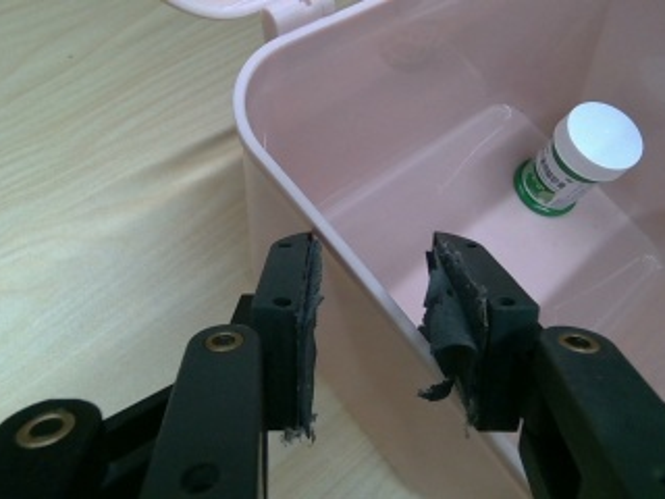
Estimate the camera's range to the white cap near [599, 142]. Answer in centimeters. Around 21.8 centimeters.
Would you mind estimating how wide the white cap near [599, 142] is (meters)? Looks like 0.038 meters.
